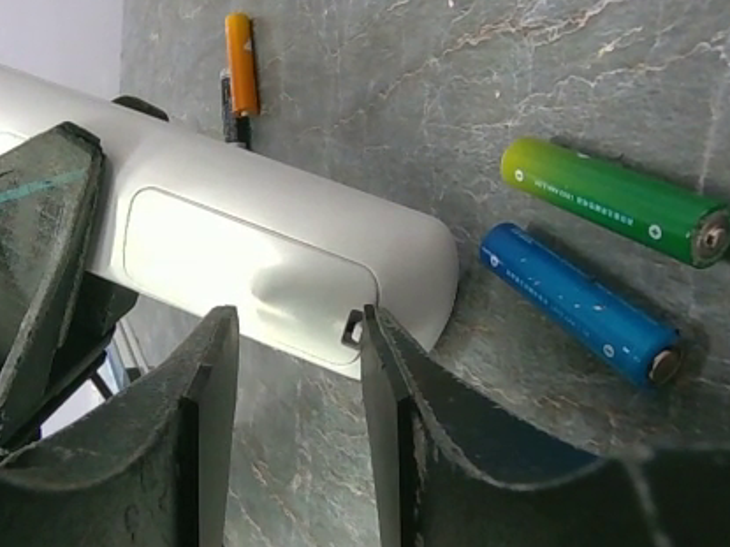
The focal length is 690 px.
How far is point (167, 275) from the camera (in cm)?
16.1
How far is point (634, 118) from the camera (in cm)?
11.6
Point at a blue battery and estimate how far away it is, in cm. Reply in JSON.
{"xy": [620, 333], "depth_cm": 10.8}
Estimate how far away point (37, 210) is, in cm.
15.7
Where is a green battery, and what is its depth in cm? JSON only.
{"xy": [683, 224], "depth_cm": 9.7}
